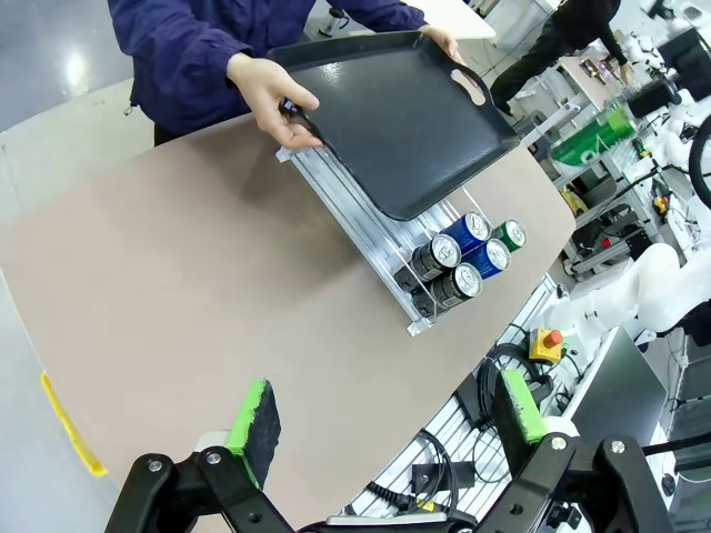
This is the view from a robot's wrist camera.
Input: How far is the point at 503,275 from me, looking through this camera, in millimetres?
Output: 794 millimetres
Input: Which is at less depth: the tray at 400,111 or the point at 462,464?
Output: The tray at 400,111
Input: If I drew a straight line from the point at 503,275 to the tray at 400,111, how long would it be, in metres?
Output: 0.41 metres
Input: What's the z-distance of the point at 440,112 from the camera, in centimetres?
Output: 62 centimetres
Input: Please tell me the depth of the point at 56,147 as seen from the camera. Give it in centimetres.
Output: 131 centimetres
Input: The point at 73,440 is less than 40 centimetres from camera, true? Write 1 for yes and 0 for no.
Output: 0
